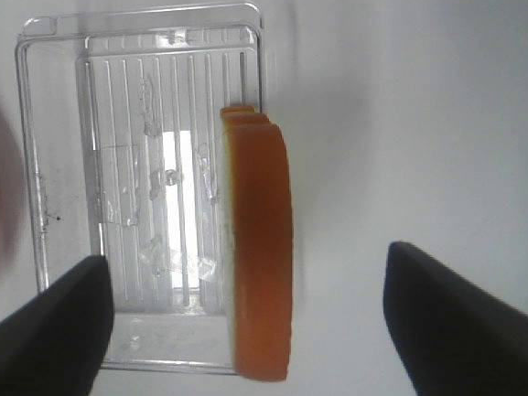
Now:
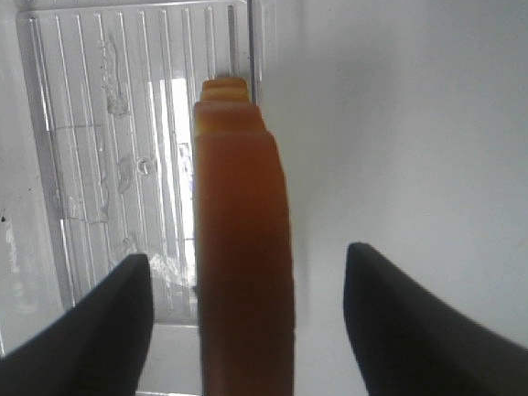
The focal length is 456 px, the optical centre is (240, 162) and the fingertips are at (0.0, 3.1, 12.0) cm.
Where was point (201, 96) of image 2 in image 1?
[220, 117]
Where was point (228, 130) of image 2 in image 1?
[245, 124]
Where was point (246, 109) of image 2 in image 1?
[257, 115]
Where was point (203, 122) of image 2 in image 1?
[226, 122]
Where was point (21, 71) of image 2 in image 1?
[76, 103]
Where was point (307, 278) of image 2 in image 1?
[303, 273]
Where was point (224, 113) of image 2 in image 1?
[241, 116]
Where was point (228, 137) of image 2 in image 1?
[246, 127]
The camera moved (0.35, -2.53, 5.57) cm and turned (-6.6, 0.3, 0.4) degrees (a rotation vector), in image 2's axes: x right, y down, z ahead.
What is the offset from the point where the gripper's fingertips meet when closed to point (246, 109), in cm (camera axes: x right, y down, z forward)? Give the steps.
In image 1: (257, 115)
Lens distortion: small
With the camera's turn undone = (257, 115) rotated by (6.6, -0.3, -0.4) degrees = (254, 61)
Disparity in y = 61 - 109 = -48 px
Pixels from centre = 61 - 162 = -101 px
Depth = (focal length * move down - pixels from centre * move ahead) / disparity = (456 * (-2.53) - (-101) * 5.57) / (-48) = (-1153.68 - (-562.57)) / (-48) = -591.11 / (-48) = 12.3 cm
Right of the camera = (x - centre x) * depth / focal length = (246 - 240) * 12.3 / 456 = 0.2 cm
Down from the camera = (y - centre y) * depth / focal length = (109 - 162) * 12.3 / 456 = -1.4 cm
Offset = (right, down, depth) - fingertips = (0.2, -1.4, 12.3) - (0.0, 3.1, 12.0) = (0.2, -4.5, 0.3) cm
Between the fingers? no
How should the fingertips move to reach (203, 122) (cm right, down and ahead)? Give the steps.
In image 1: (226, 122)
Lens distortion: small
With the camera's turn undone = (226, 122) rotated by (6.6, -0.3, -0.4) degrees = (223, 68)
Disparity in y = 68 - 122 = -54 px
Pixels from centre = 68 - 162 = -94 px
Depth = (focal length * move down - pixels from centre * move ahead) / disparity = (456 * (-2.53) - (-94) * 5.57) / (-54) = (-1153.68 - (-523.58)) / (-54) = -630.1 / (-54) = 11.7 cm
Right of the camera = (x - centre x) * depth / focal length = (203 - 240) * 11.7 / 456 = -0.9 cm
Down from the camera = (y - centre y) * depth / focal length = (122 - 162) * 11.7 / 456 = -1.0 cm
Offset = (right, down, depth) - fingertips = (-0.9, -1.0, 11.7) - (0.0, 3.1, 12.0) = (-0.9, -4.1, -0.3) cm
Between the fingers? no
